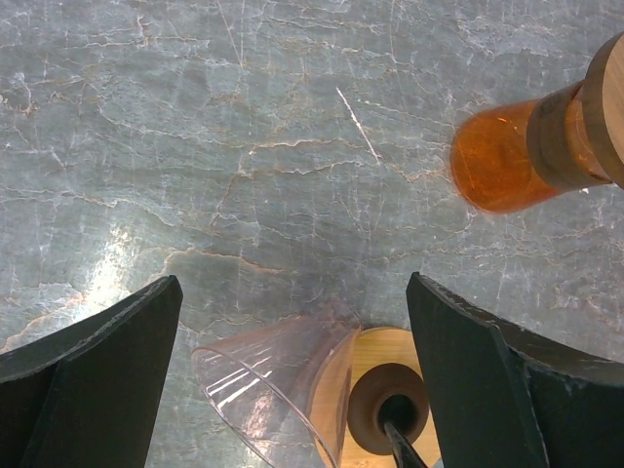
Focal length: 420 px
**distance from the spot at pixel <203, 367> to the spot at pixel <131, 442>? Report lengths in millimeters. No need to be exact. Just the number.**
195

**what is distance of the spot at pixel <131, 442> to the camera
Report lengths in millimeters. No need to be exact. Just the number.**
103

**what depth is the spot at pixel <474, 334> at
Report lengths in millimeters. No need to be exact. Just the number.**
96

